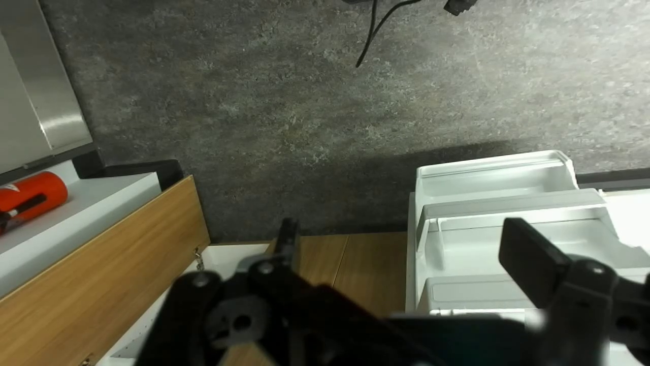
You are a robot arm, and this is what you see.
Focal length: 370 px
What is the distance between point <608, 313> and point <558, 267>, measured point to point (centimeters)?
3.7 centimeters

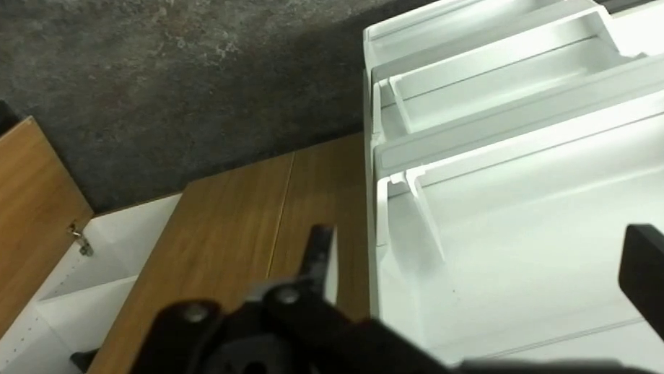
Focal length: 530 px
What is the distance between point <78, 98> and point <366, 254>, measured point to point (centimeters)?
119.1 centimeters

